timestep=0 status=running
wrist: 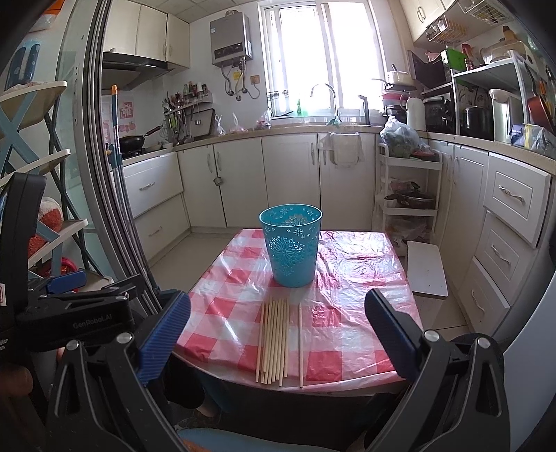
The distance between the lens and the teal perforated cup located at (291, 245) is 16.4 inches.
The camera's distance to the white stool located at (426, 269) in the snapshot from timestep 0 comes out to 26.8 inches.
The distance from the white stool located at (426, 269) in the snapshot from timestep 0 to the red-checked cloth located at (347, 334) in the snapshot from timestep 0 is 22.7 inches.
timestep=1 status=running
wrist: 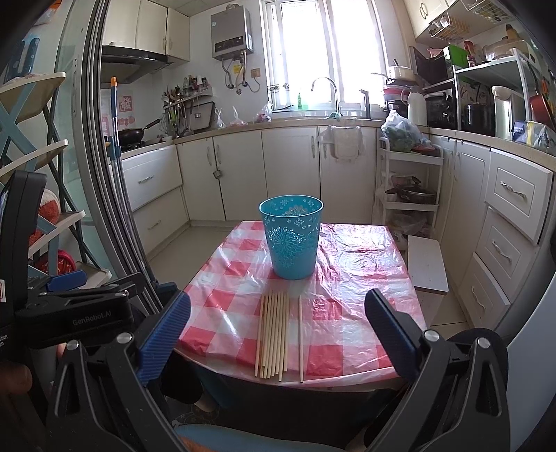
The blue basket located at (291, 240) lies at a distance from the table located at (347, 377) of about 10.5 inches.
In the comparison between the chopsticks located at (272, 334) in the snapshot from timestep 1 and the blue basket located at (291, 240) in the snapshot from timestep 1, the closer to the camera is the chopsticks.
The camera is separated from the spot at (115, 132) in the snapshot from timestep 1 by 19.7 inches.
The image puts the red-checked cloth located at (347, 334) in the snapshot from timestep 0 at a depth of 13.1 inches.
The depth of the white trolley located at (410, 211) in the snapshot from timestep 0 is 40.6 inches.
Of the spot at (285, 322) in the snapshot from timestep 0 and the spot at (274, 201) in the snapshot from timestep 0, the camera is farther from the spot at (274, 201) in the snapshot from timestep 0.
